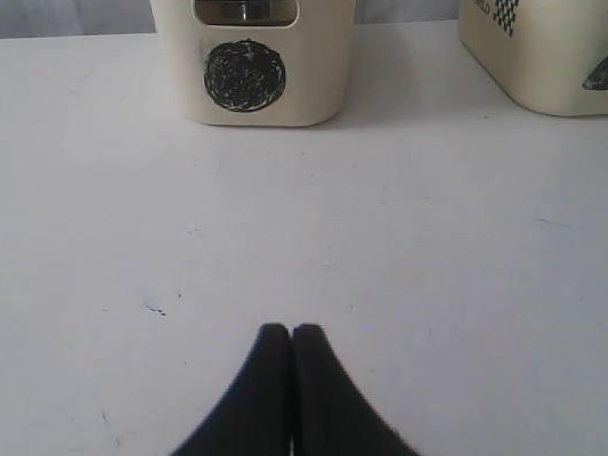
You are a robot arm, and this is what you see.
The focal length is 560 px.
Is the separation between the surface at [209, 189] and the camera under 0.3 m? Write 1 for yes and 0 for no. 0
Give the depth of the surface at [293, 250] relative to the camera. Roughly 0.369 m
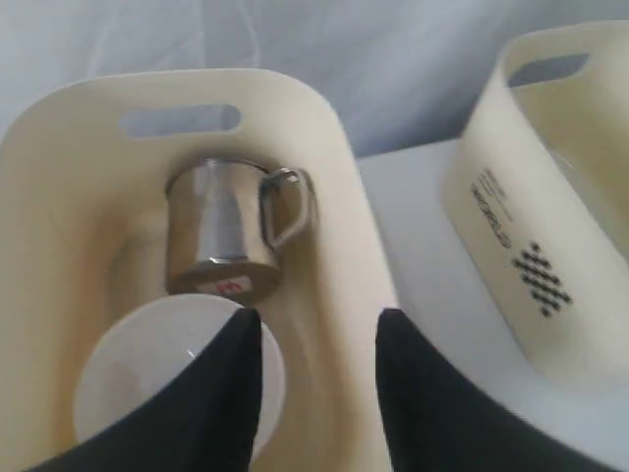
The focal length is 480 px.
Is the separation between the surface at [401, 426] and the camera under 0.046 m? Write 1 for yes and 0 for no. 0
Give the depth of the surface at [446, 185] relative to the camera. Roughly 0.413 m
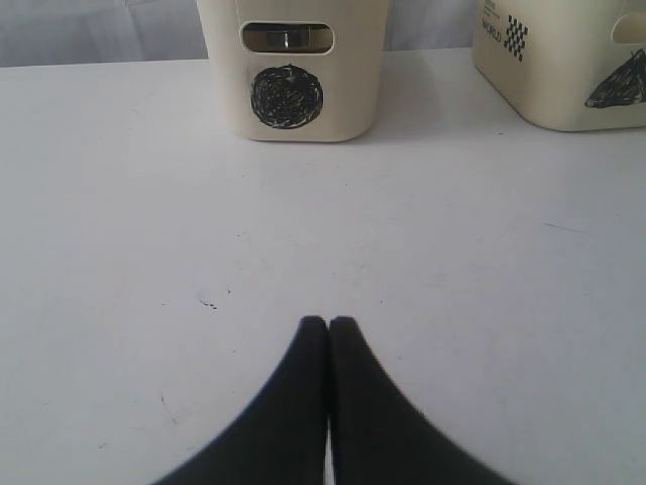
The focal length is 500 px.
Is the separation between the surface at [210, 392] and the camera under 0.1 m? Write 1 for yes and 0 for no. 0
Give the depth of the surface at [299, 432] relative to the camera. Roughly 0.071 m
